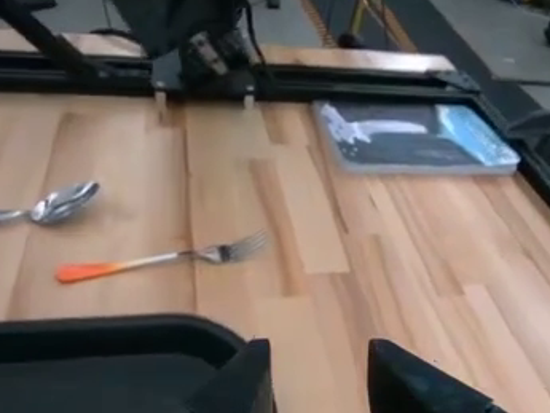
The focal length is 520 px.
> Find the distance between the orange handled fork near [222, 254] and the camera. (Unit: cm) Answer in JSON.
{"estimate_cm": 45.0}
